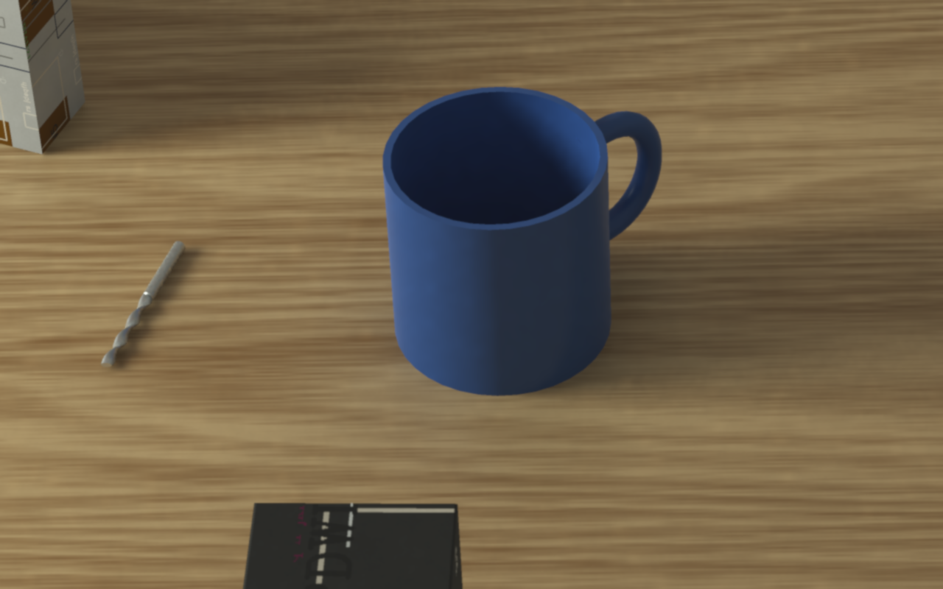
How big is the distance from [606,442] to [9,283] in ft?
0.837

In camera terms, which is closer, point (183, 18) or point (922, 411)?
point (922, 411)

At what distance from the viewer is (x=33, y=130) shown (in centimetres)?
144.8

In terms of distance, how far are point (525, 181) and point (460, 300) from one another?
8.1 cm

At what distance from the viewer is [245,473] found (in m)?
1.310

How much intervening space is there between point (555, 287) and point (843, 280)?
13.4cm

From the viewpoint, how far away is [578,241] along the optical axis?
51.22 inches

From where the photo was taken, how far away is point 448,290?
1306mm

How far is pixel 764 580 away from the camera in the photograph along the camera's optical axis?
4.127 feet

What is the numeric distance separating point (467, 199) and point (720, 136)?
13.0 centimetres

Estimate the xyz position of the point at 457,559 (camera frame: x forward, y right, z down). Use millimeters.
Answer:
(1070, -4, 81)

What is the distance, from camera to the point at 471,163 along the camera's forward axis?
1363mm

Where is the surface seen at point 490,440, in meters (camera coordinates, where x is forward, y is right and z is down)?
(1.318, 0.007, 0.055)

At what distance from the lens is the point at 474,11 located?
1518 millimetres

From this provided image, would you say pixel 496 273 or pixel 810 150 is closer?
pixel 496 273

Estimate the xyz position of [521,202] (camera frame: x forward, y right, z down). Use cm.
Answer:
(137.7, 2.0, -3.6)

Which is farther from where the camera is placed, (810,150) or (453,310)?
(810,150)

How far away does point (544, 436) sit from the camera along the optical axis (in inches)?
51.89

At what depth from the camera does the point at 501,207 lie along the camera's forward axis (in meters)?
1.380

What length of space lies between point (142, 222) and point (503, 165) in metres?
0.157

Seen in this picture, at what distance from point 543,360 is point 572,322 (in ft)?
0.061
